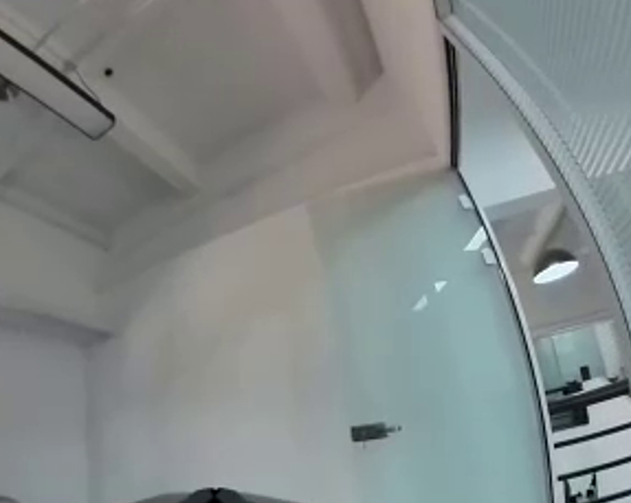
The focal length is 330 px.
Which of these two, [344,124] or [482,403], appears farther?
[344,124]

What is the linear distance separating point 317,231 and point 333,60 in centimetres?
143.7

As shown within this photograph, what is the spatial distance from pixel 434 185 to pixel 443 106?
17.63 inches

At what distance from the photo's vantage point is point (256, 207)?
8.577 feet

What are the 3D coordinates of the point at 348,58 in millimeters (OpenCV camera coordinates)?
(309, -1503, 2593)

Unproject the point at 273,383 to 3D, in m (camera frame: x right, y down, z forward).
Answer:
(-0.221, 0.765, 1.834)

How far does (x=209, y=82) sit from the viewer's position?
240.7 cm

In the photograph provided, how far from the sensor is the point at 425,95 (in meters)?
1.997

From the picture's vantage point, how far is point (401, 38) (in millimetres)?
1924

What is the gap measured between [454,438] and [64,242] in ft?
11.111

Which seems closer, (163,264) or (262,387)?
(262,387)

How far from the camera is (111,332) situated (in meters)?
2.413

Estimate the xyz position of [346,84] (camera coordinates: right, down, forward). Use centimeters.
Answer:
(29.2, -136.7, 277.3)

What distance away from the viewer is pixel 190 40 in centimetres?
208.9

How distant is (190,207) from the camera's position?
2.855m

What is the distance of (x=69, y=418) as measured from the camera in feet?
6.566

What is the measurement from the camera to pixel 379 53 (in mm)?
2662

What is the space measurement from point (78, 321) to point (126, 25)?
2145 millimetres

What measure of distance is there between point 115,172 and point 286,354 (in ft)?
7.205

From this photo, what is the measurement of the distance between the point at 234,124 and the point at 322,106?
0.751 meters

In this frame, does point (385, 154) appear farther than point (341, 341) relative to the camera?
Yes
